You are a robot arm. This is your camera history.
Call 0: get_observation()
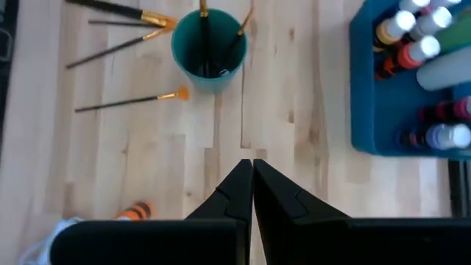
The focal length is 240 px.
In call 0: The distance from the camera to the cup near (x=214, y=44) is 32.6 cm.
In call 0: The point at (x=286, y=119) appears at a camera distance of 39.5 cm.
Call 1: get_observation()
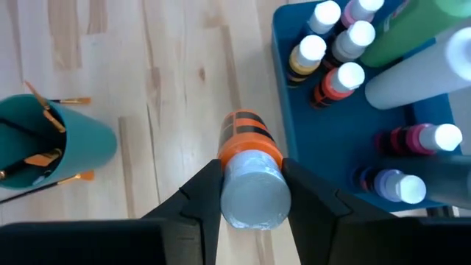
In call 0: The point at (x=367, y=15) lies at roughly 35.3 cm from the camera.
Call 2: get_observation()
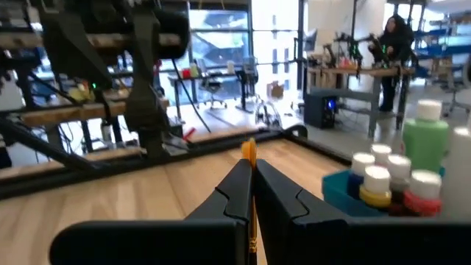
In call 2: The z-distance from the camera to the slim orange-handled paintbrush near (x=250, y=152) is 10.3 cm.
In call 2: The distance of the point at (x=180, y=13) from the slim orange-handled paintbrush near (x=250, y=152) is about 23.6 cm.
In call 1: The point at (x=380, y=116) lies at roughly 33.3 cm from the camera.
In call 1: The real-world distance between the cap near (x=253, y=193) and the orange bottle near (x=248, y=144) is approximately 2.5 cm.
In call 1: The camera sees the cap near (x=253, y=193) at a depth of 8.6 cm.
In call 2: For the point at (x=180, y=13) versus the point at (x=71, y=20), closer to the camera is the point at (x=71, y=20).
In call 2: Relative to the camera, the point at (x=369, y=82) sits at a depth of 313.7 cm.
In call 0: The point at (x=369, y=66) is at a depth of 34.6 cm.
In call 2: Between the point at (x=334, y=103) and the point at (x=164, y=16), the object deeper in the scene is the point at (x=334, y=103).
